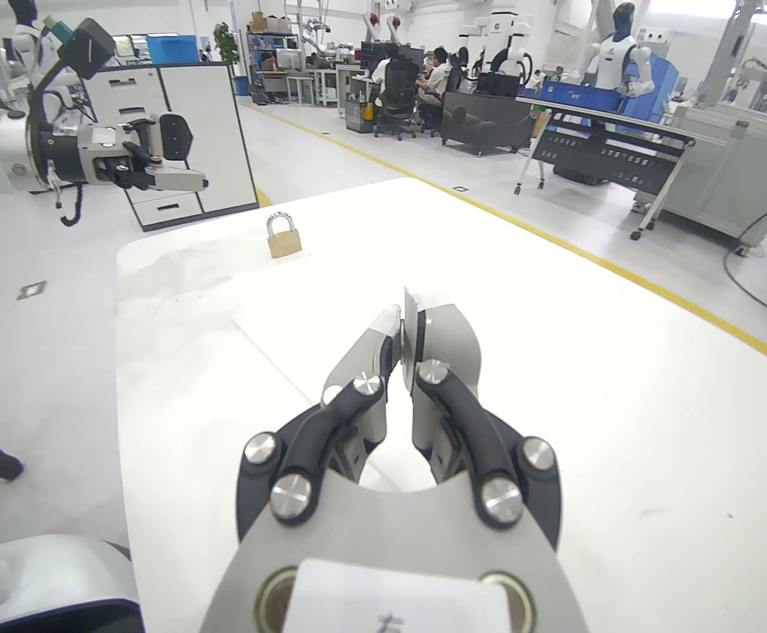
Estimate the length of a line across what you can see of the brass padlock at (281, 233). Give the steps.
Actual span ≈ 4.1 cm
Endpoints: (268, 237), (296, 230)
Span in pixels = sqrt((296 - 268)^2 + (237 - 230)^2) = 29 px
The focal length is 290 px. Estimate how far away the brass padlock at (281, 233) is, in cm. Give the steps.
Distance from the camera = focal length * actual span / span in pixels = 290 * 4.1 / 29 = 41.0 cm
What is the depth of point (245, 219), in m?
0.510
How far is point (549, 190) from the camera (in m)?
2.577
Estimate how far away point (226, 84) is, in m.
1.684
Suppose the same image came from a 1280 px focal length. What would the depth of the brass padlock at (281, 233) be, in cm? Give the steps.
Distance from the camera = focal length * actual span / span in pixels = 1280 * 4.1 / 29 = 181.0 cm
